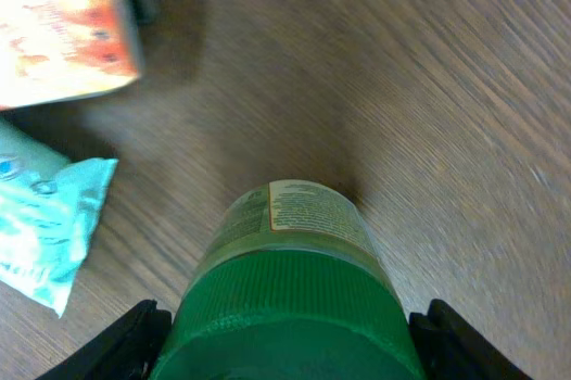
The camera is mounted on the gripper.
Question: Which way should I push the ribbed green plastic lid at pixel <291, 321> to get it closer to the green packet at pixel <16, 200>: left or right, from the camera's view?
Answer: left

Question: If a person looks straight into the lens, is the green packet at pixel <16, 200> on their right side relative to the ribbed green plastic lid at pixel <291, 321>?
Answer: yes

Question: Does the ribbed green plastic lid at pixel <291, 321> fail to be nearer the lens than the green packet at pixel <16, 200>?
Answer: no

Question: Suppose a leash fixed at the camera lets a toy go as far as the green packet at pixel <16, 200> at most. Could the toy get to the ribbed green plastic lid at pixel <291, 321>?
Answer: yes

